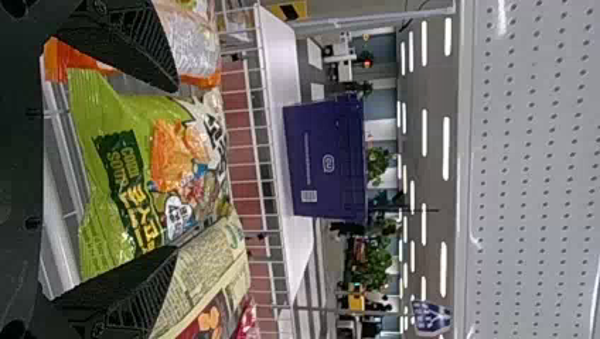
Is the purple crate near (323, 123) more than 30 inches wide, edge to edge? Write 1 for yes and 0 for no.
0
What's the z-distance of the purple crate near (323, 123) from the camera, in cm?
126.3
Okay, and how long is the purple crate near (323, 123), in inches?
19.8
